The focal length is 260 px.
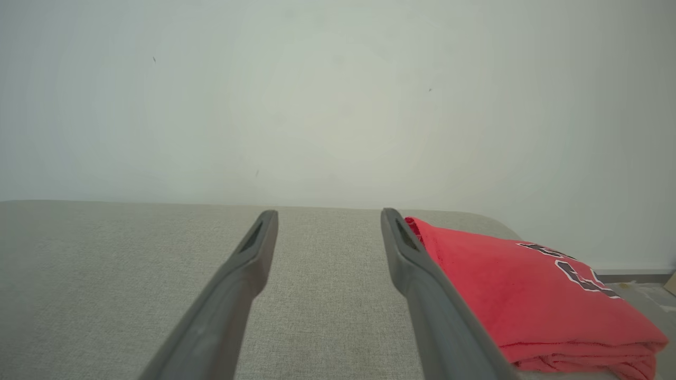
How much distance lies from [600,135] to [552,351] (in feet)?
2.106

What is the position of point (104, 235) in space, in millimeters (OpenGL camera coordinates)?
(-339, -36, -365)

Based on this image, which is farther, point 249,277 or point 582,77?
point 582,77

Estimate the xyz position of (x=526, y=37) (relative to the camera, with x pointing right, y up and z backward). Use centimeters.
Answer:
(37.5, 34.4, -49.8)

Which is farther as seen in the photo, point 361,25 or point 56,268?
point 361,25

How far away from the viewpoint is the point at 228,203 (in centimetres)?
66.0

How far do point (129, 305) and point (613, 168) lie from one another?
98.3 centimetres

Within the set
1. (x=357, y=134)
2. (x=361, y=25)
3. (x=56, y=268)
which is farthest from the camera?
(x=357, y=134)

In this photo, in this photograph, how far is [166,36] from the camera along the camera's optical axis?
494 mm

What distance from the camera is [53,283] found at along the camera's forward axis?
0.912ft

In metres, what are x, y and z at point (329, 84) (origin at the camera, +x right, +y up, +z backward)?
(-0.019, 0.262, -0.539)

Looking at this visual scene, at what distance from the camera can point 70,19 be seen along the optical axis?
18.67 inches

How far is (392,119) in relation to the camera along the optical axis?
1.874 feet

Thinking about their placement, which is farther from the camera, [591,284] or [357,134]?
[357,134]

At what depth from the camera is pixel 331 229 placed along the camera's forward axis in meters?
0.405

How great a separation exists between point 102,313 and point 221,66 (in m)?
0.479

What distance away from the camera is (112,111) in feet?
1.817

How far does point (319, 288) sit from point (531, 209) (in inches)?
25.52

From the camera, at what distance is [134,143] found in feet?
1.920

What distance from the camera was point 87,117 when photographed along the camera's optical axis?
558 millimetres

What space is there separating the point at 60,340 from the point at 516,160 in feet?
2.674

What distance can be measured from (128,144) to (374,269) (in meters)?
0.635

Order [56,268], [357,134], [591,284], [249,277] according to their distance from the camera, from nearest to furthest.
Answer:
[249,277] < [591,284] < [56,268] < [357,134]
